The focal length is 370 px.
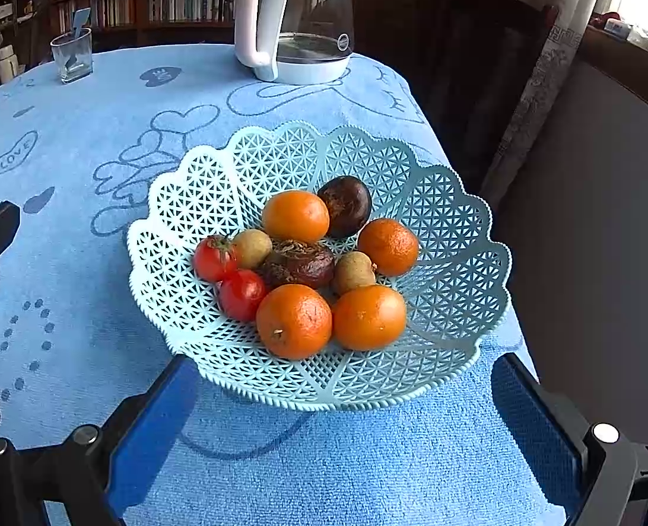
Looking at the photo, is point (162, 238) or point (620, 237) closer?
point (162, 238)

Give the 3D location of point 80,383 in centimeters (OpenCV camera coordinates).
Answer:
(-13.5, 6.7, 16.0)

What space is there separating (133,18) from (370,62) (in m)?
1.809

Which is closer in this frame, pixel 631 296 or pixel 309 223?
pixel 309 223

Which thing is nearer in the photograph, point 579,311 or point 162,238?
point 162,238

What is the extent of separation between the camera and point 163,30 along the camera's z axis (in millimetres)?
1548

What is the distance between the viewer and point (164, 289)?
0.176 meters

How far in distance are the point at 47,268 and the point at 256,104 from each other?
27.5 cm

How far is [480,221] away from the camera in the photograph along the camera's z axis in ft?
0.713

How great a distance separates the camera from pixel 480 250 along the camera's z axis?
8.24 inches

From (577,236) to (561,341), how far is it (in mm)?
251

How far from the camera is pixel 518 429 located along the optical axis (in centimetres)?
8.4

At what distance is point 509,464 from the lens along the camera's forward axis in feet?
0.502

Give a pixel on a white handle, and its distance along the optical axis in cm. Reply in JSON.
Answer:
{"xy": [248, 18], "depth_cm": 33.5}

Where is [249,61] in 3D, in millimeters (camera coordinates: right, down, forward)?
(-92, -241, 386)

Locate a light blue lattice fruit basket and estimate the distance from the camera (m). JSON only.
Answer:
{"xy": [441, 247], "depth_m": 0.234}

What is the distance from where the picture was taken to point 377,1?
144.3cm

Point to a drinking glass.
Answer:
[72, 54]

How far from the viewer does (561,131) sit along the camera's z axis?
0.800 meters

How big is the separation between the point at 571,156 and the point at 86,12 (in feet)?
3.493
